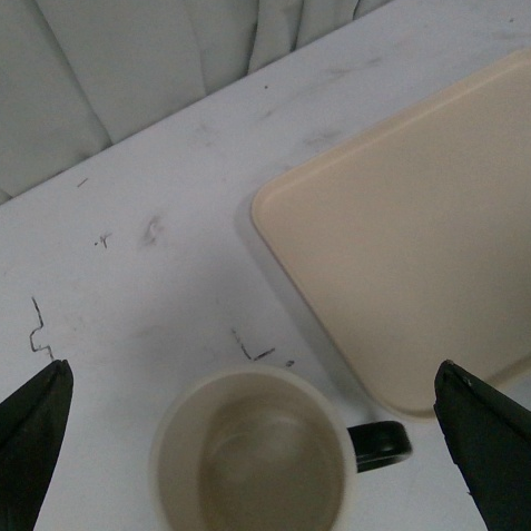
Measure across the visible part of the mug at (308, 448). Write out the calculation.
Physical span ≈ 12.3 cm
Edges: (151, 448), (410, 448)
Span in pixels = 410 − 151 = 259 px
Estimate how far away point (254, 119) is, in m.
0.427
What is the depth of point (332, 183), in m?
0.367
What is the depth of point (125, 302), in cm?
36.0
